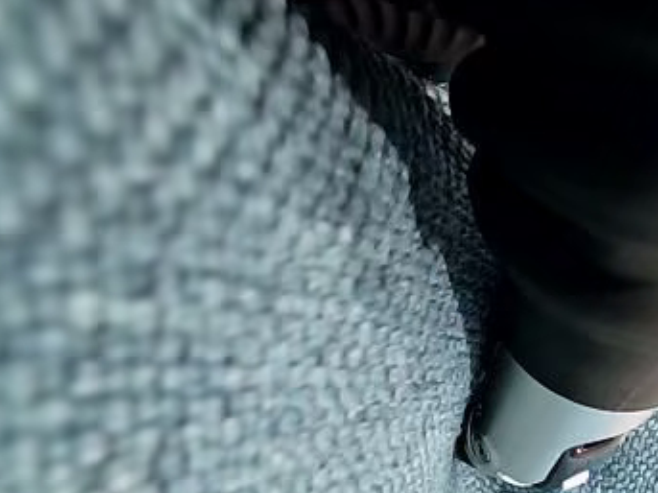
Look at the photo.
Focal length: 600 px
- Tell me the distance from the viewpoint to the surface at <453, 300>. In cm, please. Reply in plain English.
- The estimated depth of the surface at <453, 300> from the camera is 7 cm.
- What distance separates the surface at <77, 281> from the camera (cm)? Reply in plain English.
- Looking through the camera, the surface at <77, 281> is about 4 cm away.
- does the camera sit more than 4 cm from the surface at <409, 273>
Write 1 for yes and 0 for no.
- 1
